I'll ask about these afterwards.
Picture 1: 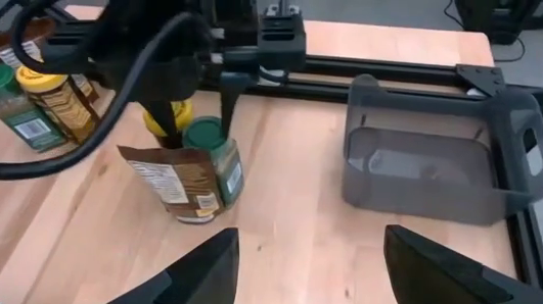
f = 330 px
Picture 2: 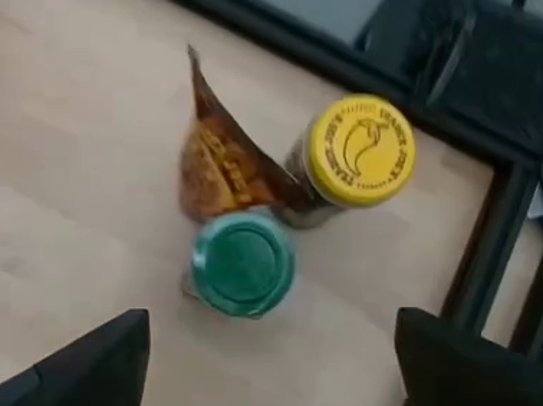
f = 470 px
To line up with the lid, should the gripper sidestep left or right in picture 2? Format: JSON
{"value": "right"}
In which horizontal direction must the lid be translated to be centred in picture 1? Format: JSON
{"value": "right"}
